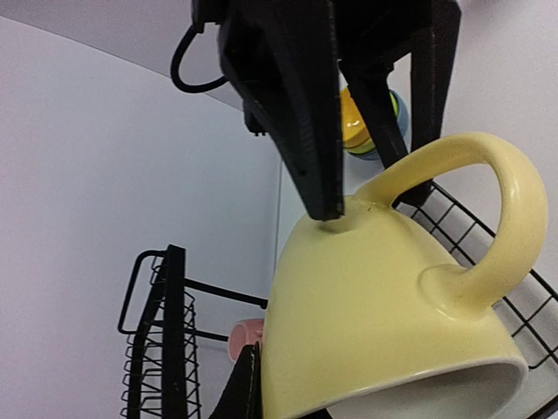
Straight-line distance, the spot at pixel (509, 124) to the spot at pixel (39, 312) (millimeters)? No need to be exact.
684

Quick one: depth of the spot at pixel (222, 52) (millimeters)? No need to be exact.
105

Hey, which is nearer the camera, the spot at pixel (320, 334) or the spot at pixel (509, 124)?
spot at pixel (320, 334)

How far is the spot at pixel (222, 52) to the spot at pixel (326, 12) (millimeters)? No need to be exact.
52

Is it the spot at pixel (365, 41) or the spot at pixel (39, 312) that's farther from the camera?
spot at pixel (39, 312)

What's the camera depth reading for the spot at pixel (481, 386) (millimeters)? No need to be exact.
69

